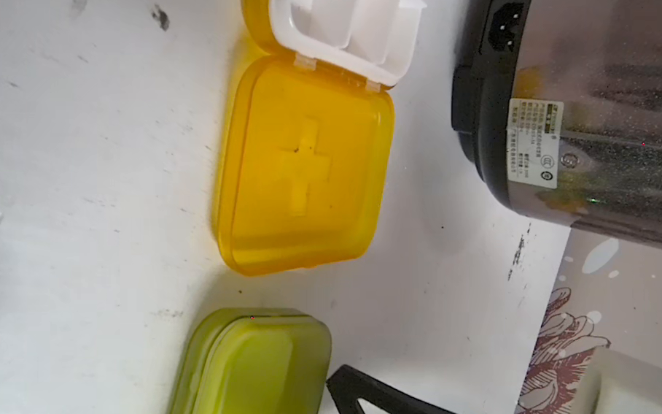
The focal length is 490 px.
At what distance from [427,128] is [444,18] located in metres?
0.056

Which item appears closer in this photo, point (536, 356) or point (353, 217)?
point (353, 217)

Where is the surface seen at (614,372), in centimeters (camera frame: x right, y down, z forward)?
(8.9, 4.9, 17.4)

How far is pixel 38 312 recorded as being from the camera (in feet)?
0.383

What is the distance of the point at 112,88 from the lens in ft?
0.397

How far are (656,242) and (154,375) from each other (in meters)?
0.275

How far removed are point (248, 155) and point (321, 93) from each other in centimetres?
4.5

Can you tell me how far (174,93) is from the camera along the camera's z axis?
0.138 m

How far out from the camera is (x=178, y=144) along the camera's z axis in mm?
144

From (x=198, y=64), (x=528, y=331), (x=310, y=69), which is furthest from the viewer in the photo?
(x=528, y=331)

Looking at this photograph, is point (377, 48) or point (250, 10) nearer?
point (250, 10)

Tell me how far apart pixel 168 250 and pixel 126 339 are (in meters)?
0.028

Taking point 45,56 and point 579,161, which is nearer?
point 45,56

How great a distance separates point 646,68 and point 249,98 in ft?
0.630

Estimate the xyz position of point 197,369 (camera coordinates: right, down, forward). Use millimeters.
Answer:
(-46, 52, 162)

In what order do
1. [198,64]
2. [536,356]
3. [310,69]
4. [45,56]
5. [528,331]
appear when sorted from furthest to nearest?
[536,356] → [528,331] → [310,69] → [198,64] → [45,56]

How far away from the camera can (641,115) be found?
0.253 m

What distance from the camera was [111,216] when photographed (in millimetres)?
129

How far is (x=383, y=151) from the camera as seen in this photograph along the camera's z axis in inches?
9.15

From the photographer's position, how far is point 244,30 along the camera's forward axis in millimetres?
156

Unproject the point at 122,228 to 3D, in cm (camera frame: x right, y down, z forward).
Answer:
(-6.0, 0.6, 13.3)

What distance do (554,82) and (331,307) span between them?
0.153 m

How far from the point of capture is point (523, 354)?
0.725 metres
